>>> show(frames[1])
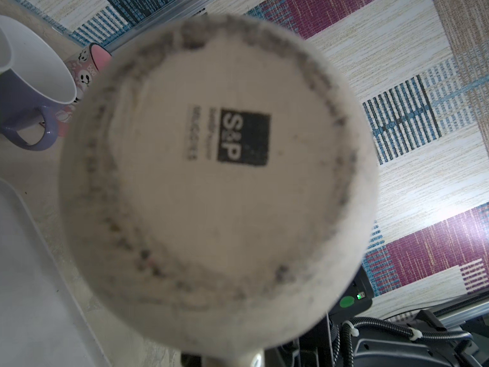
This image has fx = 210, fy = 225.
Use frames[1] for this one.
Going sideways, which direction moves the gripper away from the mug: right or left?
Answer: right
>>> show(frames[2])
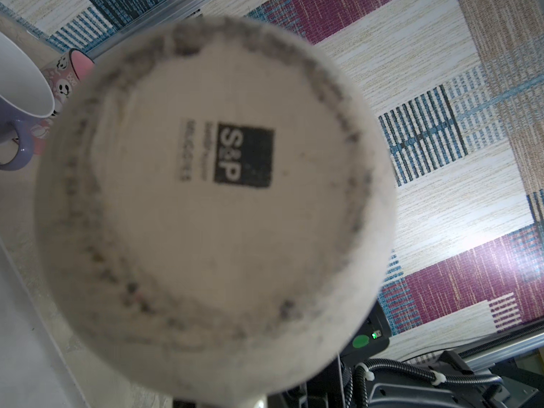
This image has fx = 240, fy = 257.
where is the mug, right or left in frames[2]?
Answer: left
